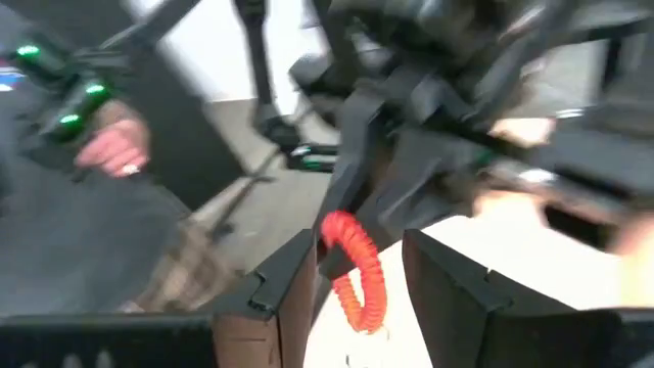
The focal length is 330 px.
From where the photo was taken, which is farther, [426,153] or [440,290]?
[426,153]

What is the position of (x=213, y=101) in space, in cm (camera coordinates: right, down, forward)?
(-141.4, -97.2, 389.2)

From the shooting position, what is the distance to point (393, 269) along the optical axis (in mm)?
528

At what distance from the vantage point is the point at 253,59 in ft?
2.179

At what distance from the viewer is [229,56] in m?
3.206

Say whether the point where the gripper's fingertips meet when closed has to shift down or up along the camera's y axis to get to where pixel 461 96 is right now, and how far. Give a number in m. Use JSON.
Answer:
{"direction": "up", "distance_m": 0.059}

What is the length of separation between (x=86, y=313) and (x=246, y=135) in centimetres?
249.9

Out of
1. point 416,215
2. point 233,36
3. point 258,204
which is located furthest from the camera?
point 233,36

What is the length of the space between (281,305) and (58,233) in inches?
31.84

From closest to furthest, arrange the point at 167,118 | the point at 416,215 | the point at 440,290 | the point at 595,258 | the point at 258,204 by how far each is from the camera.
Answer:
the point at 440,290
the point at 416,215
the point at 595,258
the point at 167,118
the point at 258,204

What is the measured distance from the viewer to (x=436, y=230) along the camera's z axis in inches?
21.55

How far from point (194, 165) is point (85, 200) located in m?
1.616

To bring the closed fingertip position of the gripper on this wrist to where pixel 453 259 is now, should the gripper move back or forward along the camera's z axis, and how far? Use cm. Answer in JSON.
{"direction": "back", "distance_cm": 2.9}

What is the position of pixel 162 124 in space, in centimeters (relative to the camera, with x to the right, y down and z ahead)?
(-103.1, -36.4, 199.7)

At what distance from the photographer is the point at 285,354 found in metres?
0.065

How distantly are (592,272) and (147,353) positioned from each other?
0.527 m

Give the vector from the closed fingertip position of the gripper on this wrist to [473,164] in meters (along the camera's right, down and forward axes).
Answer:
(0.047, -0.027, 0.027)

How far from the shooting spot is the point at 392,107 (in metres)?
0.162

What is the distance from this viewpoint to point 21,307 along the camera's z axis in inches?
26.05

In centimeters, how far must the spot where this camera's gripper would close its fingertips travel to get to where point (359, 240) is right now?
3.8

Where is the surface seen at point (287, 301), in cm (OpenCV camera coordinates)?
(-0.9, 2.3, 6.5)

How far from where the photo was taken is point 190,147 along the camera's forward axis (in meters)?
2.167

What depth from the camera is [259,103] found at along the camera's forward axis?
2.341ft

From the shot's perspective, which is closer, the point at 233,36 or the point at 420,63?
the point at 420,63

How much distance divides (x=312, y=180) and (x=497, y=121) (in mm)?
2106

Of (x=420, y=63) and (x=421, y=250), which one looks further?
(x=420, y=63)

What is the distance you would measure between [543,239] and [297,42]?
3.192 m
